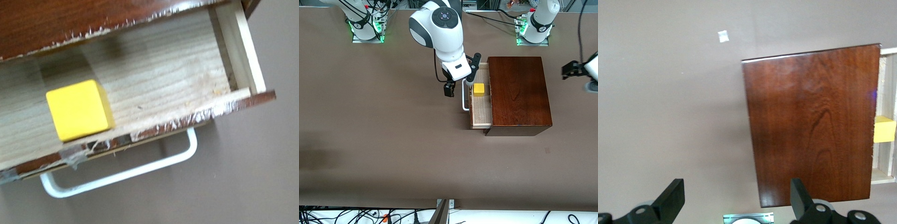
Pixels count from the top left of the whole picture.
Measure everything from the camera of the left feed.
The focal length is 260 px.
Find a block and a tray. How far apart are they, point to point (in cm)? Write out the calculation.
Block: at (81, 109), depth ≈ 25.4 cm
Tray: at (164, 74), depth ≈ 30.9 cm
Gap across the image ≈ 9.3 cm
Depth gap = 30.9 − 25.4 = 5.5 cm
Total distance = √(gap across the image² + depth gap²) = √(9.3² + 5.5²) = 10.8 cm
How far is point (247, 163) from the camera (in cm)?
43.6
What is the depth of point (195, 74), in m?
0.311
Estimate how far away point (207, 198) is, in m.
0.432
